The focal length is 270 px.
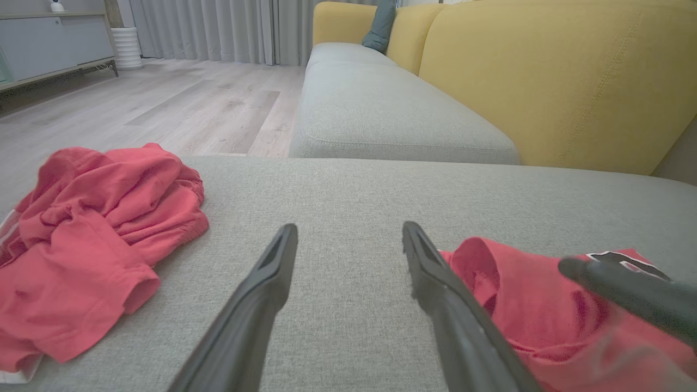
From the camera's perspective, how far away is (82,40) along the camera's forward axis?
1.880 metres

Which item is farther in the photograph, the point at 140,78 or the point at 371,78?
the point at 140,78

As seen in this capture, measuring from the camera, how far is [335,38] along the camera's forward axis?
2458mm

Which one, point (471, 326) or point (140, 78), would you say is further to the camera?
point (140, 78)

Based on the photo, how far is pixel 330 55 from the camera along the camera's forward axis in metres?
1.613

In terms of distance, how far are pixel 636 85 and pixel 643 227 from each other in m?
0.388

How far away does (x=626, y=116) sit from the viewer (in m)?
0.525

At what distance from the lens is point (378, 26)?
2.127 m

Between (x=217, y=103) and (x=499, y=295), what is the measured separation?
2.126 metres

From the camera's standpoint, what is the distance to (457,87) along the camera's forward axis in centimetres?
103.9

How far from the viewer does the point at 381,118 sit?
2.114 ft

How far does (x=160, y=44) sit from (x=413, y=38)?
322.1 cm

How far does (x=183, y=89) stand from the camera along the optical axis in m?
2.080

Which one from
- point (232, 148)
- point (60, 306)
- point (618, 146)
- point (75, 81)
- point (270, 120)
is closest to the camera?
point (60, 306)

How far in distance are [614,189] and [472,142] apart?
0.288 meters

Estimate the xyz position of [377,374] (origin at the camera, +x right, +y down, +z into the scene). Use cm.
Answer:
(1.8, 10.4, 16.4)

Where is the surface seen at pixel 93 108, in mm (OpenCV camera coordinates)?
(-1604, -633, 1597)

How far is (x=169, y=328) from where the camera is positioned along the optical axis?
0.178m

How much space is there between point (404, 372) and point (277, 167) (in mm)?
309

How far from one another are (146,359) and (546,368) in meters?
0.231

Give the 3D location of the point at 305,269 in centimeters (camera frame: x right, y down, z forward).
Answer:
(-3.6, 5.1, 22.4)

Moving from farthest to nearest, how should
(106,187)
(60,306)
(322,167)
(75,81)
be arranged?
(75,81) > (322,167) > (106,187) > (60,306)

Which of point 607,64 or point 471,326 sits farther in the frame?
point 607,64
